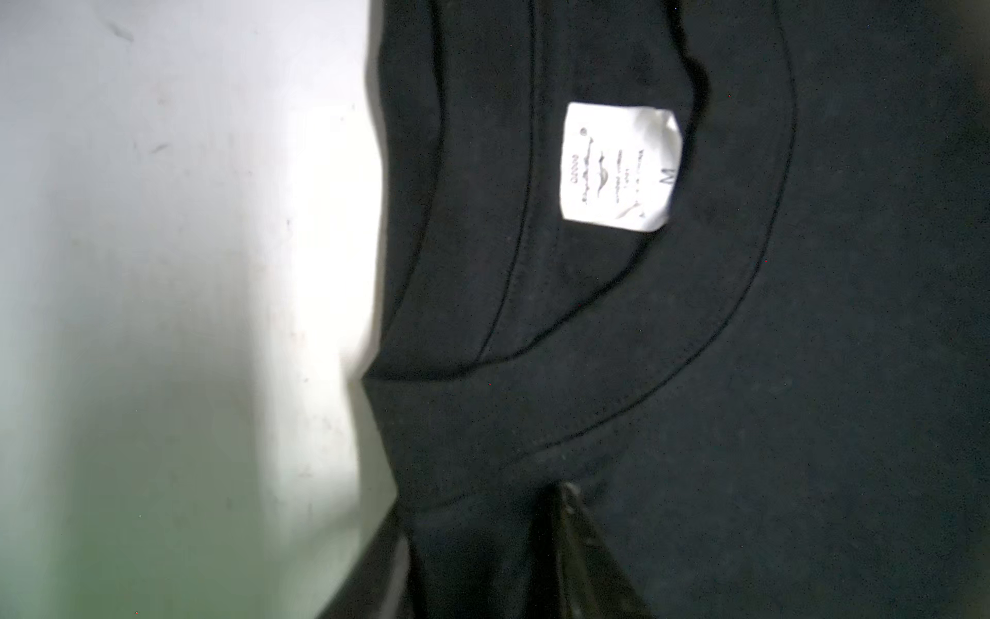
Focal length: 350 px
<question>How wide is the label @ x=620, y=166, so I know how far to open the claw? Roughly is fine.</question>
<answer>About 0.03 m.</answer>
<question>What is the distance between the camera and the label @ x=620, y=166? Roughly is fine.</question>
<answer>About 0.09 m.</answer>
